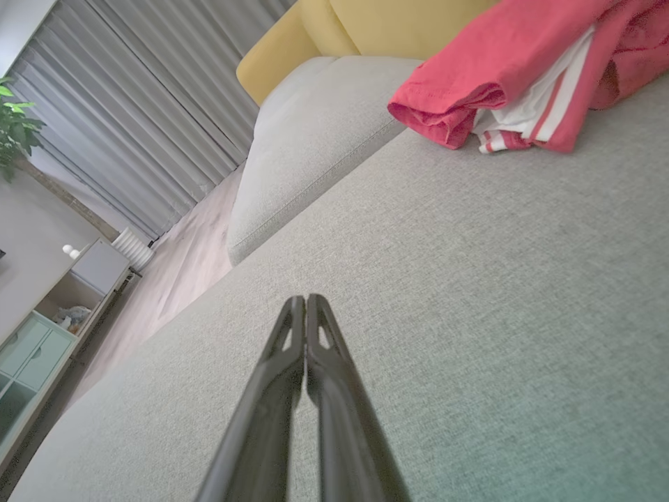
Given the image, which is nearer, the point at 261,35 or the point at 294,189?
the point at 294,189

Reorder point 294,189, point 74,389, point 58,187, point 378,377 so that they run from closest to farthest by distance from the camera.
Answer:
point 378,377 → point 294,189 → point 74,389 → point 58,187

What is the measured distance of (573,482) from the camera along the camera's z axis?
11.4 centimetres

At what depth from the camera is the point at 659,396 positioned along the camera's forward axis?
0.383ft

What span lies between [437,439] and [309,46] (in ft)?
9.103

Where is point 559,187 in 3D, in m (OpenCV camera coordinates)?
(0.122, -0.034, 0.200)

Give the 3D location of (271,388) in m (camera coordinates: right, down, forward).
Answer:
(-0.013, 0.029, 0.069)

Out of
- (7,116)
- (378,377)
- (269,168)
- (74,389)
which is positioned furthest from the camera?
(7,116)

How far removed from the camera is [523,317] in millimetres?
160

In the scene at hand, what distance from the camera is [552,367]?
0.140 m

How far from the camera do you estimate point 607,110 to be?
0.220 m

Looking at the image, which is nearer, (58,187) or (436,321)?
(436,321)

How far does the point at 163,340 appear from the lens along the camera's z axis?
413mm

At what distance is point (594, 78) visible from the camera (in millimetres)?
204

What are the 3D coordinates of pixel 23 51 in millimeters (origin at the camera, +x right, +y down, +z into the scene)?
(-2839, -1847, 2918)

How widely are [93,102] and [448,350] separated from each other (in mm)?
4160

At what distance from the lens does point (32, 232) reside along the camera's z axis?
2.590m

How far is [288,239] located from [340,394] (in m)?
0.319

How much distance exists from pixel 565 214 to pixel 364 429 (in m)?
0.174

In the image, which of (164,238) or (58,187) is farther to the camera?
(164,238)

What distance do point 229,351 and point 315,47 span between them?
8.669 ft

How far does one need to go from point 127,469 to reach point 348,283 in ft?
0.791

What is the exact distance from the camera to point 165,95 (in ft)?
10.784
